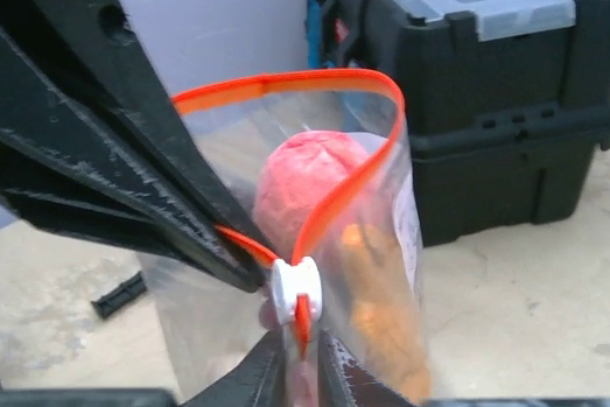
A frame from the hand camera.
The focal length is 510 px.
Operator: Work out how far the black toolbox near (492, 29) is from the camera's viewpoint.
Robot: 356 mm
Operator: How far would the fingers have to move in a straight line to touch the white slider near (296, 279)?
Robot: 22 mm
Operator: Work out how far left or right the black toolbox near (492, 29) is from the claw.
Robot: right 137 mm
